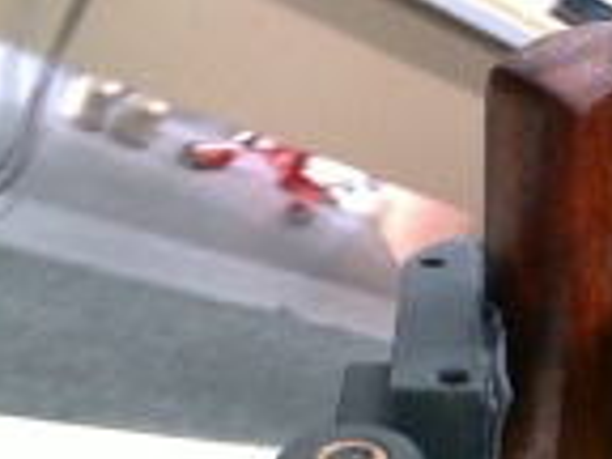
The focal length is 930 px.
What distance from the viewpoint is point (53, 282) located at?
1.650 meters

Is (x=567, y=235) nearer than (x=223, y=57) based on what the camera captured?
Yes

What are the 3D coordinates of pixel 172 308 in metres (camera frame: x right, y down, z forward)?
(-0.232, 0.144, 1.735)

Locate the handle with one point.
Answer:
[571, 397]

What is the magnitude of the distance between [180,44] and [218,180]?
75.8 centimetres

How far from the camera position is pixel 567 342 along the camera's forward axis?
0.086m

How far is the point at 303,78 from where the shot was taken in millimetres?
1617

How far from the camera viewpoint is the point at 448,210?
7.234ft

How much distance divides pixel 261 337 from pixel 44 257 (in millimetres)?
402

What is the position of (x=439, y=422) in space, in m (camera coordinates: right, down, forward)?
(0.011, 0.016, 0.077)

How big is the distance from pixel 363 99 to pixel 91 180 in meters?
0.644

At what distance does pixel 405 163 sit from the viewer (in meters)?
1.764

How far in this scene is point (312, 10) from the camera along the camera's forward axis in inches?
61.05

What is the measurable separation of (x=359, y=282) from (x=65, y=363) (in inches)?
32.68

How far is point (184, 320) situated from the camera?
1.717 meters

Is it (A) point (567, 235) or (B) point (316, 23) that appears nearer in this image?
(A) point (567, 235)

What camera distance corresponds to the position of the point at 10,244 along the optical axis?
1688 mm
